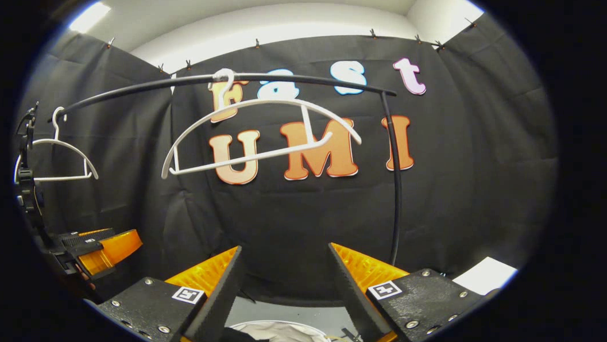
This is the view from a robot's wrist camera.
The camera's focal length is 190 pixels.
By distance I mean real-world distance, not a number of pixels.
Question: Quick check: how far is point (284, 32) from point (394, 53)?
Answer: 0.759 m

Question: What is the depth value of point (288, 180)?
Answer: 0.877 m

Question: Compute the depth of point (347, 201) in camera coordinates.
Answer: 0.836 m

